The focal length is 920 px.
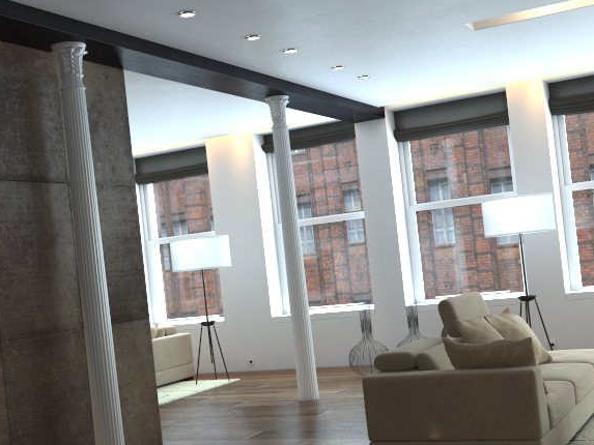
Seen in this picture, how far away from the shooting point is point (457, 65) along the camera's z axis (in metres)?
8.73

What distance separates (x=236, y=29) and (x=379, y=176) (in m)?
4.52

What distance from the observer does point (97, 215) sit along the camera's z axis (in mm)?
6125

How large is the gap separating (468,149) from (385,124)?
1007 millimetres

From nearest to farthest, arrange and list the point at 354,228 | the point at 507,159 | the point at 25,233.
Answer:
the point at 25,233 < the point at 507,159 < the point at 354,228

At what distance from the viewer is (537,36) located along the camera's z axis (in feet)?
25.8

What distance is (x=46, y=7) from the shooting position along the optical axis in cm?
565

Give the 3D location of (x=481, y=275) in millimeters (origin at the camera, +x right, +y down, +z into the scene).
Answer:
(2138, 619, 10621)

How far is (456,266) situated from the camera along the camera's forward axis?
10756 mm

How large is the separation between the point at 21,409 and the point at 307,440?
2066 millimetres

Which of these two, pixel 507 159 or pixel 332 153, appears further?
pixel 332 153

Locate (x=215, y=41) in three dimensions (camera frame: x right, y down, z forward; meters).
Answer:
(-0.61, -1.34, 6.90)

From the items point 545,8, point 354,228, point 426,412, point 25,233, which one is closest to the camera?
point 426,412

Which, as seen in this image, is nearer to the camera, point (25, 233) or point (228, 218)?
point (25, 233)

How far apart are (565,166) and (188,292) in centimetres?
523

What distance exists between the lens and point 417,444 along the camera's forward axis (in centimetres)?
513

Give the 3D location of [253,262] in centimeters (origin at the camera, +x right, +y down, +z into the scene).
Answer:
(-55, 51, 1160)

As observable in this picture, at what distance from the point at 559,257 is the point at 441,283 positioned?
1.51 meters

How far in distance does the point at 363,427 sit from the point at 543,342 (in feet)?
12.4

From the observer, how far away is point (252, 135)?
457 inches

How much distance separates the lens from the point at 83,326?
6.30 metres

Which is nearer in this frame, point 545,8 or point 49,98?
point 49,98

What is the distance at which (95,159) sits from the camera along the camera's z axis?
6.65 m
